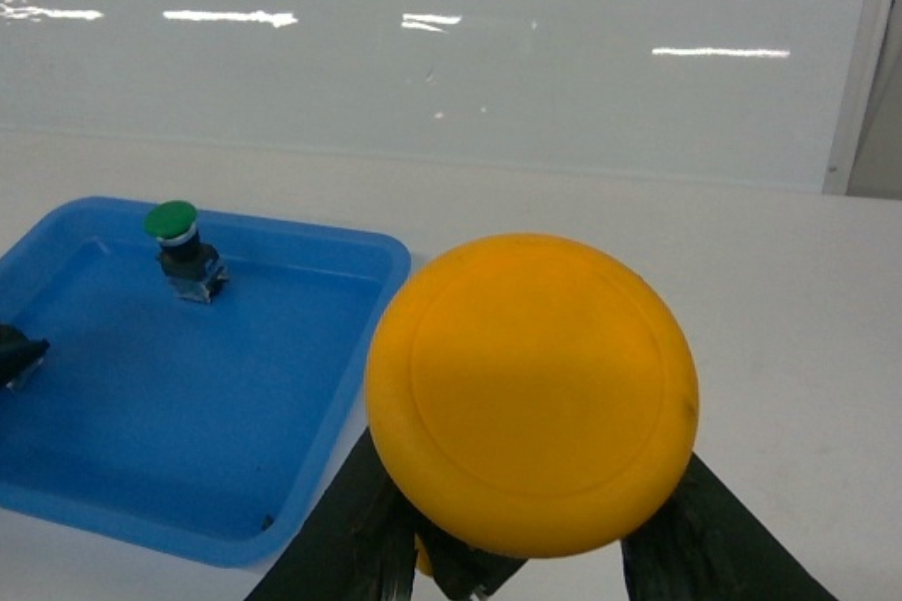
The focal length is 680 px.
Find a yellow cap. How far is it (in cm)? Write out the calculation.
Pixel: (532, 376)
Edges: (366, 396), (697, 396)
Apparent span = 697 - 366 = 331 px
Actual span ≈ 3.6 cm
Distance from the camera = focal length * actual span / apparent span = 680 * 3.6 / 331 = 7.4 cm
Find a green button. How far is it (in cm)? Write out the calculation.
Pixel: (170, 221)
Edges: (154, 234), (187, 202)
Apparent span = sqrt((187 - 154)^2 + (234 - 202)^2) = 46 px
Actual span ≈ 3.2 cm
Distance from the camera = focal length * actual span / apparent span = 680 * 3.2 / 46 = 47.3 cm
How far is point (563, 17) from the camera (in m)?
0.585
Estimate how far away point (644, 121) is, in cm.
60.0
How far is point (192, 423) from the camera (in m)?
0.439
